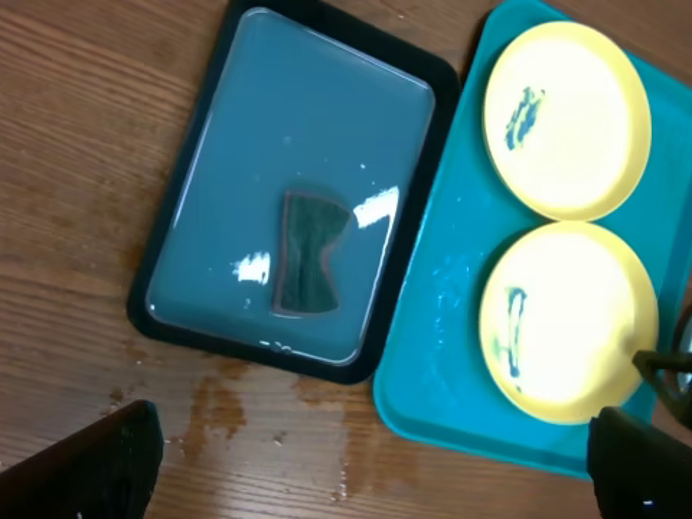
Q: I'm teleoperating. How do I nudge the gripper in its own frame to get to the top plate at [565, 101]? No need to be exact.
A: Right 182 millimeters, then up 13 millimeters, then forward 399 millimeters
